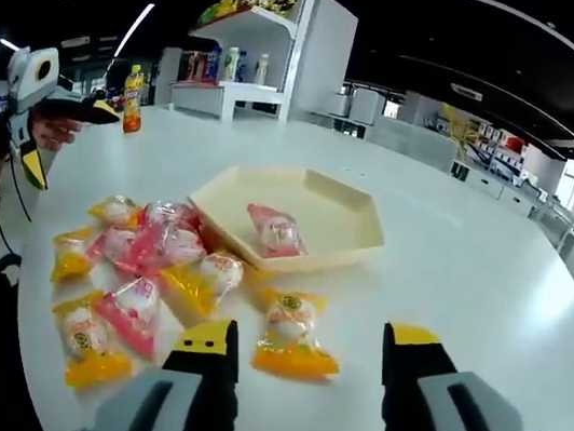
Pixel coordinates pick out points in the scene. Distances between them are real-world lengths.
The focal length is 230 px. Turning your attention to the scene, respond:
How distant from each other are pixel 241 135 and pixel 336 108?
2.20m

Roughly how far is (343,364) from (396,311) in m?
0.07

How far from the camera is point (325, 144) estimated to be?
2.354 ft

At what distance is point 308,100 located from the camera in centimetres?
260.0

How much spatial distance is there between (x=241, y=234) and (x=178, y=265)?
0.08 m

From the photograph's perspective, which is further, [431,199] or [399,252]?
[431,199]

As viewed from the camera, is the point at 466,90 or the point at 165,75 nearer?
the point at 466,90

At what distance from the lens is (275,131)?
78.1cm

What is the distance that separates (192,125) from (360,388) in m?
0.82

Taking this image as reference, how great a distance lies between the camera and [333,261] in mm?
178

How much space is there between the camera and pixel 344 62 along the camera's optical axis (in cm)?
280.4

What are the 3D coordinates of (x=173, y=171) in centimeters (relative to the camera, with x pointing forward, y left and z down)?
(33.9, 19.0, -7.2)

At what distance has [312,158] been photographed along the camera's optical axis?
1.720ft

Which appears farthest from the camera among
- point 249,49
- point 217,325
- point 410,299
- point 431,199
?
point 249,49

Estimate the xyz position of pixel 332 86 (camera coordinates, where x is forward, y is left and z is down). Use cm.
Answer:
(284.7, -61.9, -184.9)

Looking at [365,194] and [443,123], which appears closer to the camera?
[365,194]

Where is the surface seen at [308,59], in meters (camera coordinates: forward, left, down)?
(2.275, -0.206, -1.875)

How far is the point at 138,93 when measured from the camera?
1.688 feet

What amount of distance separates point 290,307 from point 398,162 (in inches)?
29.68

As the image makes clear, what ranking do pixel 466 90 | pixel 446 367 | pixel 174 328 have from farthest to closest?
pixel 466 90
pixel 174 328
pixel 446 367

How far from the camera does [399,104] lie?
4898mm

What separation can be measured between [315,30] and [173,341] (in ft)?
10.21

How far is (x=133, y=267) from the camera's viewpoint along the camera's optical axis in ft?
0.45
